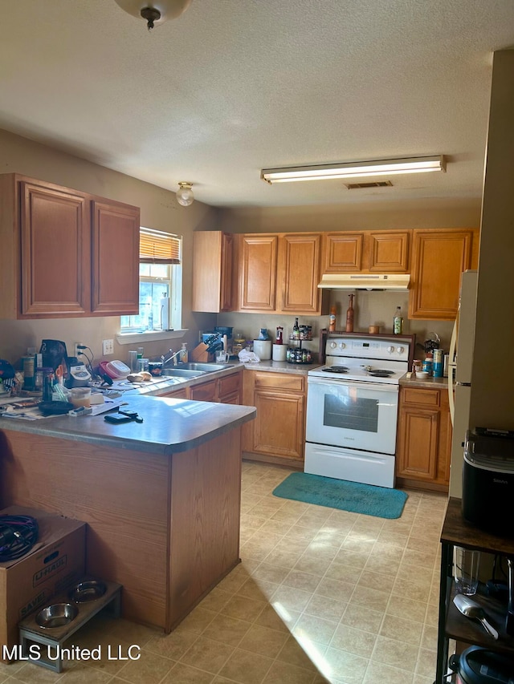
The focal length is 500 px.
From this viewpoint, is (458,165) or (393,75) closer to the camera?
(393,75)

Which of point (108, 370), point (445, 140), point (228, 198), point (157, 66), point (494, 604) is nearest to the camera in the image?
point (494, 604)

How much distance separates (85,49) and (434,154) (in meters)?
2.12

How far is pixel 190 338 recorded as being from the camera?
499 cm

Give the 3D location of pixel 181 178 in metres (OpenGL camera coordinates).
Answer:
(-0.60, 1.30, -3.97)

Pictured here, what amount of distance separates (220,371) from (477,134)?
255 cm

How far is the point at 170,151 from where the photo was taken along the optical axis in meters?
3.23

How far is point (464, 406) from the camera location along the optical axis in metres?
2.38

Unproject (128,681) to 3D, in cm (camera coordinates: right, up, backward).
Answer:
(-51, -134, -197)

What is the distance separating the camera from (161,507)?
2262 mm

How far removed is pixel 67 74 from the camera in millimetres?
2148

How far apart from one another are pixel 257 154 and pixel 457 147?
1215mm

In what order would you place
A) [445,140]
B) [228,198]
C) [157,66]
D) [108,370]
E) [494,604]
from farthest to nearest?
[228,198], [108,370], [445,140], [157,66], [494,604]

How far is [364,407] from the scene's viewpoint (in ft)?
13.7

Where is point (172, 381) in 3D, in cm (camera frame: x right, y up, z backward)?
(-63, -29, -375)

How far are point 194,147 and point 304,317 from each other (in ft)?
7.54

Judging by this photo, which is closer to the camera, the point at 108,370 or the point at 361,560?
the point at 361,560

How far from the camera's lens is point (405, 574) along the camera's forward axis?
2.82 meters

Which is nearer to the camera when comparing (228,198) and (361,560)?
(361,560)

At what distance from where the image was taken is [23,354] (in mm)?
3135

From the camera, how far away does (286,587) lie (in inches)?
105

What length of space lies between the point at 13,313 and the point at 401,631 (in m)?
2.49

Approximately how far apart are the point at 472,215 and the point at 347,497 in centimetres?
264
